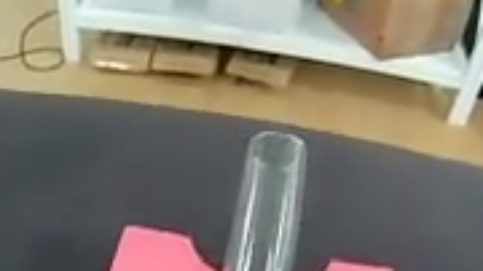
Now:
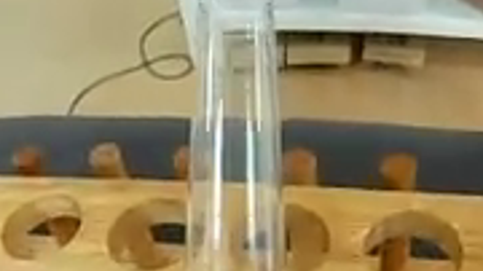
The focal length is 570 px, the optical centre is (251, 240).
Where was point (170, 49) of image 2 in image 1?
[45, 43]
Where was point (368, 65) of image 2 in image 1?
[231, 79]
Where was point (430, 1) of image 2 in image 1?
[301, 22]
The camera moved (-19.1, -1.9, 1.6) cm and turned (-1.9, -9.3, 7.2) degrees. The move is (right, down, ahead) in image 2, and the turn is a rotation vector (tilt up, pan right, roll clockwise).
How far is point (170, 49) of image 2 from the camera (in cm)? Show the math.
Match in image 1: (45, 43)
Lens distortion: too large to triangulate
Depth by eye ≈ 170.1 cm
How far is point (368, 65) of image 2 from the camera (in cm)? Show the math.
Match in image 1: (231, 79)
Lens distortion: too large to triangulate
Depth by eye ≈ 152.0 cm
